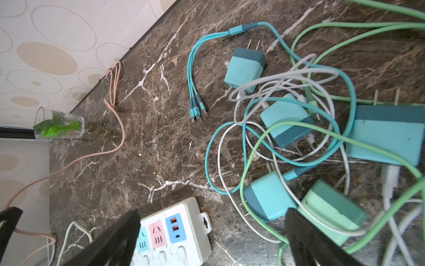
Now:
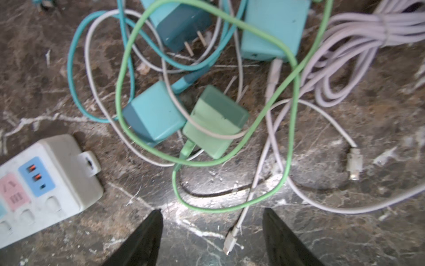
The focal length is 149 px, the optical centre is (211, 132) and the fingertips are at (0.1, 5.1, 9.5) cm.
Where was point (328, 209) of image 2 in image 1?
out of view
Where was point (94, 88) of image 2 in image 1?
[220, 169]
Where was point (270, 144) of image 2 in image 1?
[396, 245]
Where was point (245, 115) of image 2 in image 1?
[363, 213]
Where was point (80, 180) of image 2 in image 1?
[201, 237]
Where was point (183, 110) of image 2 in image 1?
[296, 198]
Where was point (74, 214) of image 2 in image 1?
[195, 265]
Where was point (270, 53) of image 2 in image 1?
[385, 162]
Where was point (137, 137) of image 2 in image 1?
[253, 213]
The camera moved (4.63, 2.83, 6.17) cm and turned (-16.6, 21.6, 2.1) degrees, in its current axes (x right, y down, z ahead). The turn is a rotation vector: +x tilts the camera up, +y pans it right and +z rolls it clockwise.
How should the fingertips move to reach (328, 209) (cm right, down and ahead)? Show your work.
In image 1: out of view, so can't triangulate
Depth ≈ 13.0 cm
Right of the camera ≈ 10.2 cm
Down from the camera ≈ 6.3 cm
From the fingertips = (right, down, depth) − fingertips = (10.2, 6.3, 13.0) − (0.1, 5.1, 9.5) = (10.1, 1.2, 3.5) cm
Between the fingers? no
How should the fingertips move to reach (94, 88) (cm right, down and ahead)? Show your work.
In image 1: (220, 169)
Lens distortion: small
With the camera's turn undone = (220, 169) rotated by (16.6, -21.6, -2.1) degrees = (163, 126)
Shift in x = 163 − 94 = 69 px
Pixels from centre = 163 − 211 = -48 px
Depth = (focal length × move right − pixels from centre × move ahead) / shift = (149 × 4.63 − (-48) × 6.17) / 69 = (689.87 − (-296.16)) / 69 = 986.03 / 69 = 14.3 cm
Right of the camera ≈ -11.3 cm
Down from the camera ≈ -4.0 cm
From the fingertips = (right, down, depth) − fingertips = (-11.3, -4.0, 14.3) − (0.1, 5.1, 9.5) = (-11.4, -9.1, 4.8) cm
Between the fingers? no
